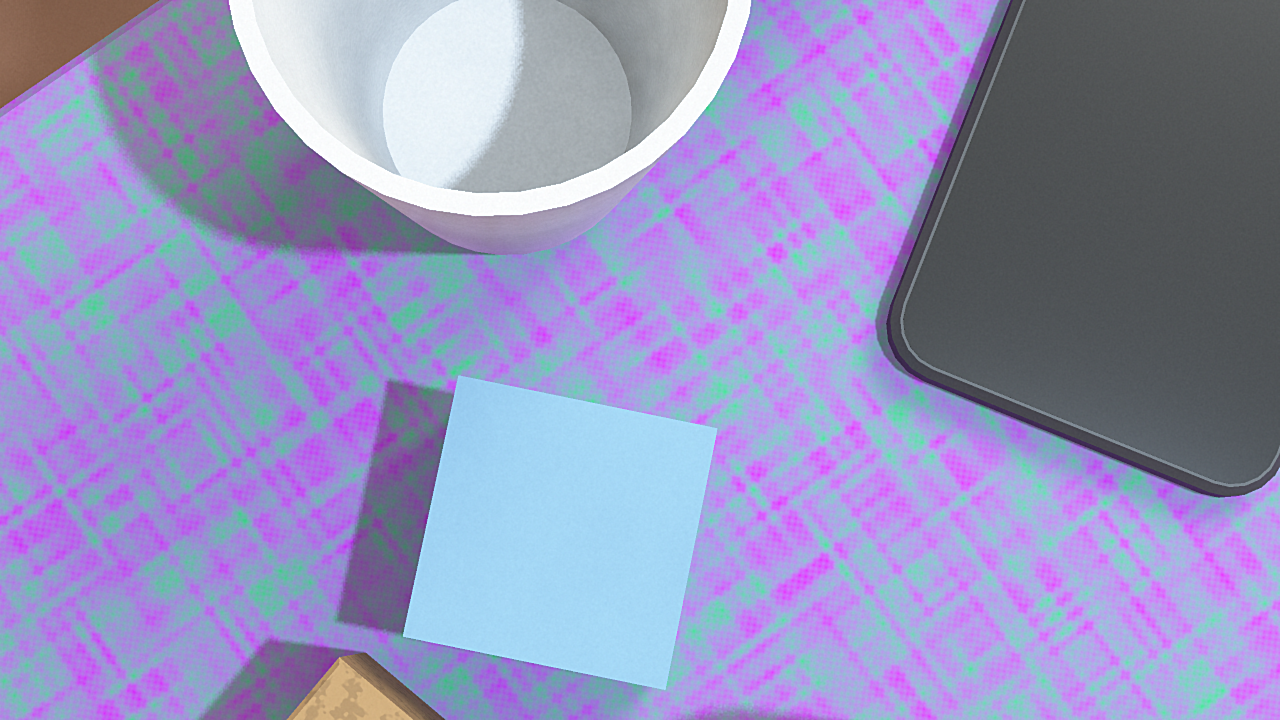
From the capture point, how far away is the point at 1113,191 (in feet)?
1.29

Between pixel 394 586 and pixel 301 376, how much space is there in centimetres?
4.0

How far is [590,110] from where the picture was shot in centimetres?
39.7

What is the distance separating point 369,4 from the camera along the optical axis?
36.9 centimetres

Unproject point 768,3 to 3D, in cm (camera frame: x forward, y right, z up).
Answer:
(40.4, 2.3, 6.4)

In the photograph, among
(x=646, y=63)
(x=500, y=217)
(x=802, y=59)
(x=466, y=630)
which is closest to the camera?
(x=500, y=217)

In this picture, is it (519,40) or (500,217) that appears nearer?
(500,217)

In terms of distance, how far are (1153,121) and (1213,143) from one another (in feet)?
0.04

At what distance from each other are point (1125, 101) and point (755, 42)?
66 millimetres

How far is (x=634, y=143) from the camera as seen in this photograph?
381 mm

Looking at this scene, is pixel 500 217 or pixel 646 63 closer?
pixel 500 217

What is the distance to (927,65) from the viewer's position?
404 millimetres

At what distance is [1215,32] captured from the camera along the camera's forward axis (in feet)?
1.30

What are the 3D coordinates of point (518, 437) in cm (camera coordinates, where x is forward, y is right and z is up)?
(35.2, -1.9, -1.2)

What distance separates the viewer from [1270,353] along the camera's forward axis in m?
0.39

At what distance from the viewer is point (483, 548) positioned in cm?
35.0

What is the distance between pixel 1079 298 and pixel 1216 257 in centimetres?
2.5
